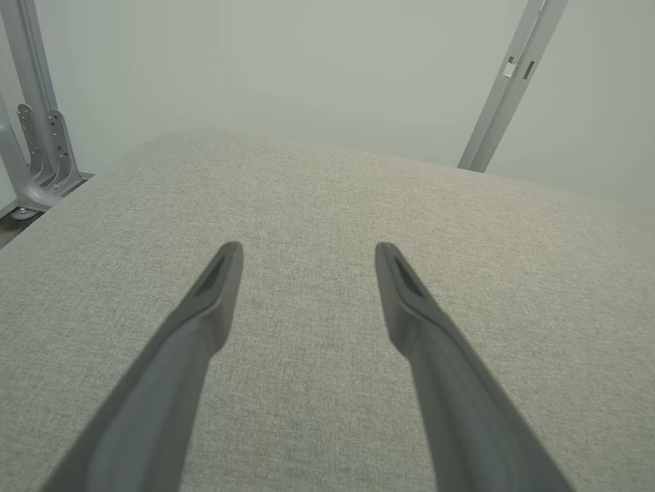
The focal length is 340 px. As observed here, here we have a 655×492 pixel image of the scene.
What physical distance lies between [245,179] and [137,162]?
13.7cm

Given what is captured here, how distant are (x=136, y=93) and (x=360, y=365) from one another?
0.783m

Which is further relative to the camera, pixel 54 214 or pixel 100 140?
pixel 100 140

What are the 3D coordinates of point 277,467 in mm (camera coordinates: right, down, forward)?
(-24, 109, 162)

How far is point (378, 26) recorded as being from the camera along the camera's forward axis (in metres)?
0.632

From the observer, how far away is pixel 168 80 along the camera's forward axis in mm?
682

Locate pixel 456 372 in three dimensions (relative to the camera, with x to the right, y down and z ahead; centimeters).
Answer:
(2.6, 2.5, 6.9)

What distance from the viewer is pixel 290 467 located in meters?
0.164

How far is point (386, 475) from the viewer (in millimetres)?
171

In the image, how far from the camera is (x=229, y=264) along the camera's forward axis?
0.091 meters

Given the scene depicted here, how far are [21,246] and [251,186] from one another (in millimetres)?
204

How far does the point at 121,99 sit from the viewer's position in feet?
2.309

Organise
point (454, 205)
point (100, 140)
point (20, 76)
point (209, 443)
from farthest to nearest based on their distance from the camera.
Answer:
1. point (100, 140)
2. point (20, 76)
3. point (454, 205)
4. point (209, 443)

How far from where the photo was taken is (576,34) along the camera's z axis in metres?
0.647

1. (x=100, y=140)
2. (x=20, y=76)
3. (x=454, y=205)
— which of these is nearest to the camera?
(x=454, y=205)

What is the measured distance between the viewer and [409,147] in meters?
0.785

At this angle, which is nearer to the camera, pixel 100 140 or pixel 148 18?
pixel 148 18

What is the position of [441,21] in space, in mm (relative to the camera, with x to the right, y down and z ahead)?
(217, -425, 627)

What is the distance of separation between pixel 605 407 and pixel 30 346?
1.154ft

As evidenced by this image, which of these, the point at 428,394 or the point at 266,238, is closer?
the point at 428,394

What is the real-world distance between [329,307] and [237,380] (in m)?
0.078

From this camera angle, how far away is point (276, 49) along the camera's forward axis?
25.63 inches

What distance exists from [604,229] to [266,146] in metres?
0.415
